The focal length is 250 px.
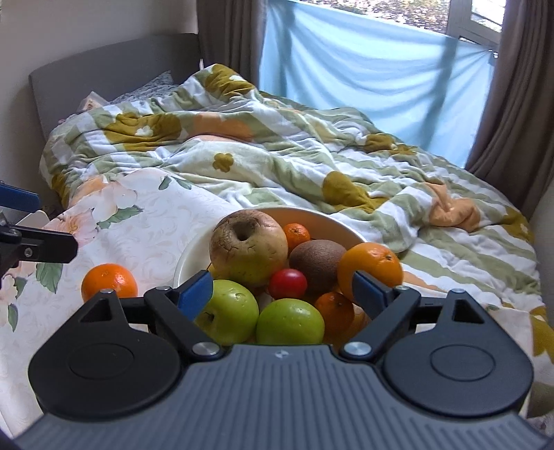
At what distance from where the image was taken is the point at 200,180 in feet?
2.282

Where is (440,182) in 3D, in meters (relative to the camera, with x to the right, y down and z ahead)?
(0.536, -0.100, 0.740)

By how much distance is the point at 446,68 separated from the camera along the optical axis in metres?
0.930

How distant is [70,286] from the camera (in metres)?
0.209

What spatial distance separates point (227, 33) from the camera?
3.893ft

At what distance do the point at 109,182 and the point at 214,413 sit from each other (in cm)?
84.1

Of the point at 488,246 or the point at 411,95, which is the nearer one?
the point at 488,246

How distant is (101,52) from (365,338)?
1.445 meters

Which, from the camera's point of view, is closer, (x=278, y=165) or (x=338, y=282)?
(x=338, y=282)

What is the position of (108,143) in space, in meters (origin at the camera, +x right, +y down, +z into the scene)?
(-0.627, -0.254, 0.770)

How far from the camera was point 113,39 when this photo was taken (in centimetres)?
89.7

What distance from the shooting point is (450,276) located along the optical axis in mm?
475

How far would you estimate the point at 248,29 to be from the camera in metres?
1.163

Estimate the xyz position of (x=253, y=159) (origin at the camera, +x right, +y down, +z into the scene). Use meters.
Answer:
(-0.075, -0.152, 0.722)

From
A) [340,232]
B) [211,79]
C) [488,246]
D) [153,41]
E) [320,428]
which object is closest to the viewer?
[320,428]

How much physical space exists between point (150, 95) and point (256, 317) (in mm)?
1296

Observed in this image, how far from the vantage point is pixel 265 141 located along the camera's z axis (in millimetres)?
859

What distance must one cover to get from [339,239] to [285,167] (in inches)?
18.18

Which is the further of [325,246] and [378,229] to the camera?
[378,229]

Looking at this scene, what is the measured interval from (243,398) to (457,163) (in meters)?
1.497

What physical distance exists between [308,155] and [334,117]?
401 mm

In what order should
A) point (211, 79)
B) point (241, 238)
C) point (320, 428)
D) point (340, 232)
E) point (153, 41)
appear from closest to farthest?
point (320, 428) → point (241, 238) → point (340, 232) → point (211, 79) → point (153, 41)

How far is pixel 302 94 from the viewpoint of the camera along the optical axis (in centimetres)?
142.5
